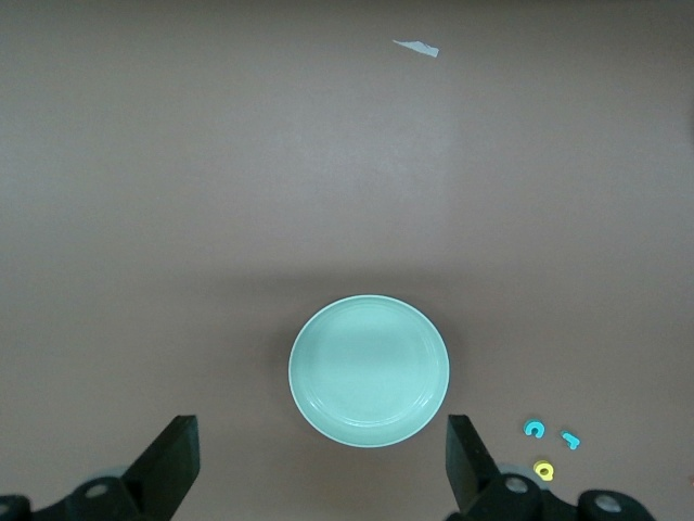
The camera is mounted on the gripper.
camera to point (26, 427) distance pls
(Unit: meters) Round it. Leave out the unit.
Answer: 0.56
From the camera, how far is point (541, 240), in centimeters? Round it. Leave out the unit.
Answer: 52
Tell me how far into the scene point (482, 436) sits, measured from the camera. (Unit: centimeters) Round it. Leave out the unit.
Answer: 56
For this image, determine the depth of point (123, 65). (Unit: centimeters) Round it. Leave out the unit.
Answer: 49
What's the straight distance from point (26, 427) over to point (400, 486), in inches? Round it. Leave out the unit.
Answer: 20
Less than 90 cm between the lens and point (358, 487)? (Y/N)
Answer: Y
